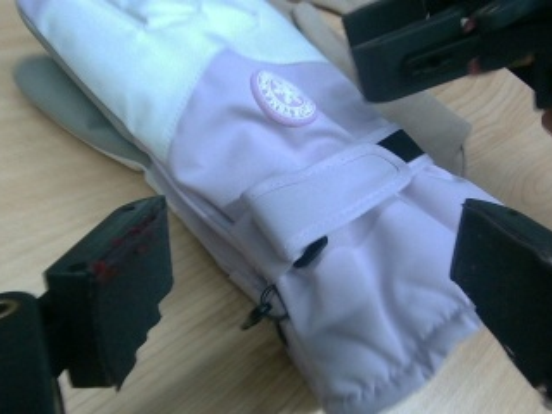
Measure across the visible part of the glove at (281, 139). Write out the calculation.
Physical span ≈ 10.3 cm
Endpoints: (185, 223), (348, 82)
Span in pixels = sqrt((348 - 185)^2 + (223 - 82)^2) = 216 px
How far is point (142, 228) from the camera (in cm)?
8.2
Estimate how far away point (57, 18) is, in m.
0.163
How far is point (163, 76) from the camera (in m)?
0.149
